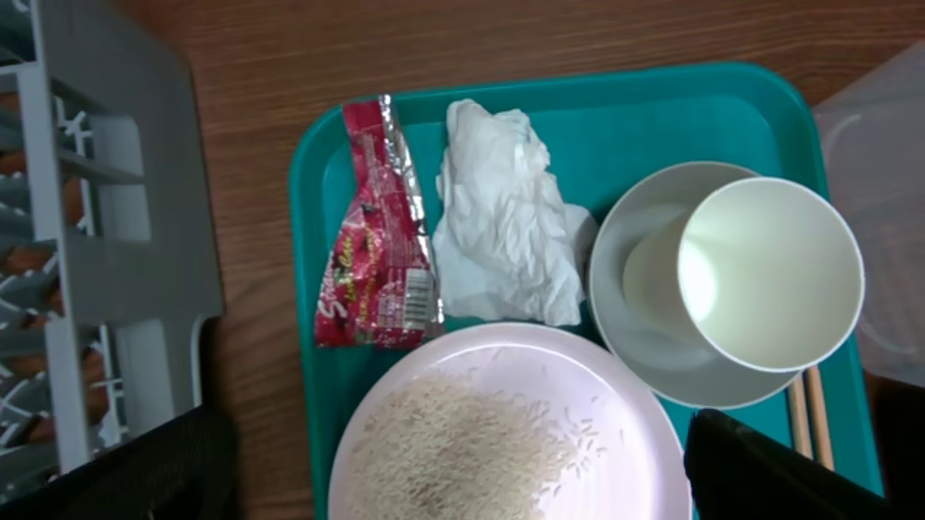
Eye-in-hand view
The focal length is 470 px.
**Question:** In this picture, the red wrapper at 375,230 is left of the gripper or right?
**Answer:** Left

**Question:** Give the straight-line distance between the bowl at 652,347 and the tool tip. In inches, please.
**Answer:** Approx. 7.4 inches

**Question:** Please check if the fingers are aligned to the cup at 765,275 within 2 inches. Reply YES or NO.
**Answer:** NO

**Question:** Distance from the jaw tips to the cup at 765,275 along the approach axis? In inches, please.
**Answer:** Approx. 4.9 inches

